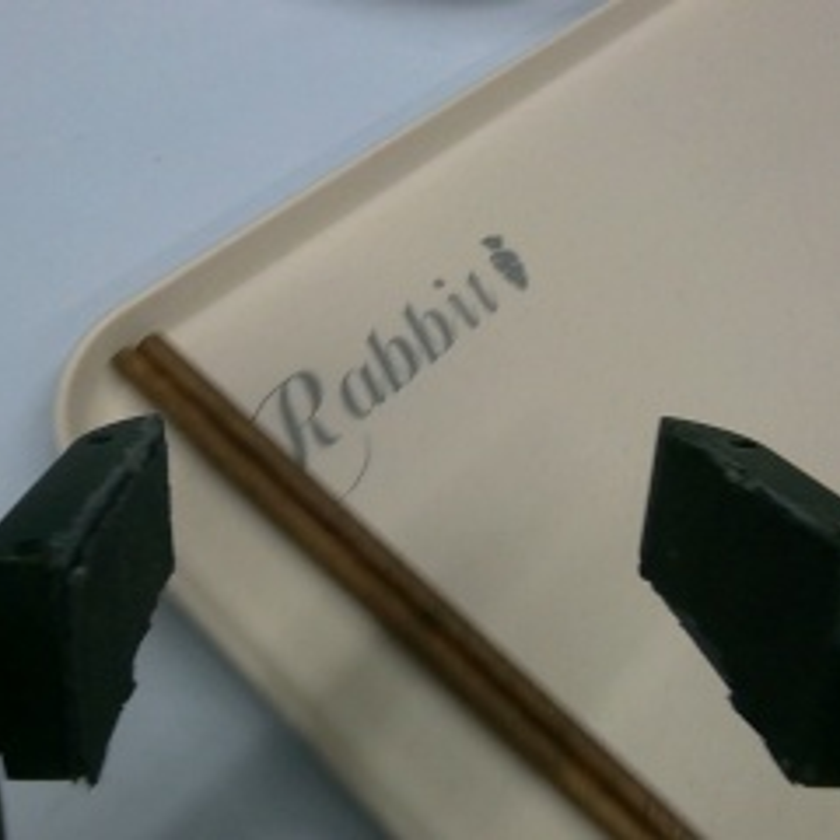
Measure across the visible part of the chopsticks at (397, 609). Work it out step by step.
Real span: about 1.2 cm
Edge pixels: (384, 624), (422, 583)
Span in the image = sqrt((422 - 384)^2 + (624 - 583)^2) = 56 px
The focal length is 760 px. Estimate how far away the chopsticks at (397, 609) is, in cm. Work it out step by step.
Distance from the camera = focal length * real span / span in the image = 760 * 1.2 / 56 = 16.3 cm
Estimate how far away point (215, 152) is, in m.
0.236
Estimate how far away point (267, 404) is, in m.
0.188
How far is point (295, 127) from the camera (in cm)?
24.4
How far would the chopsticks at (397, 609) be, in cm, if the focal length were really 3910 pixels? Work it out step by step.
Distance from the camera = focal length * real span / span in the image = 3910 * 1.2 / 56 = 83.8 cm
